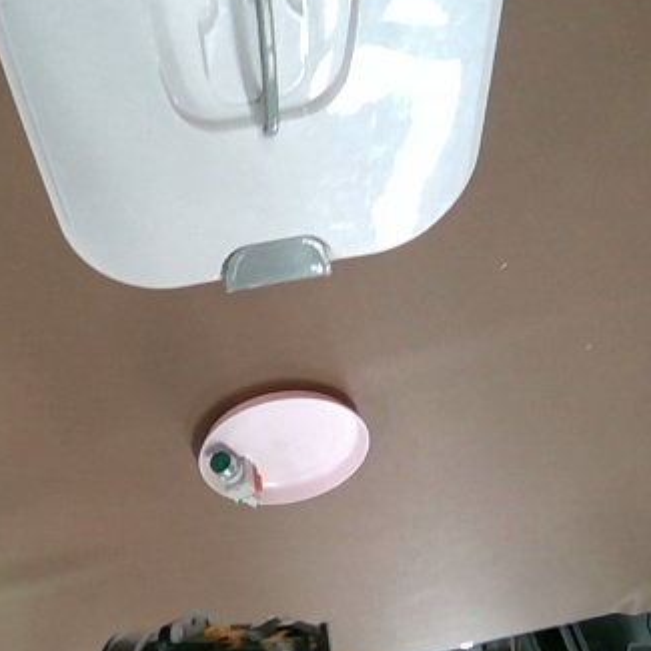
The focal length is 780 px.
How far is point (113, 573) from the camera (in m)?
1.02
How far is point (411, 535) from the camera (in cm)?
102.8
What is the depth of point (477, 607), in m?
1.22
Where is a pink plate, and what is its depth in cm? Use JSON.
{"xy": [305, 437], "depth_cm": 82.7}
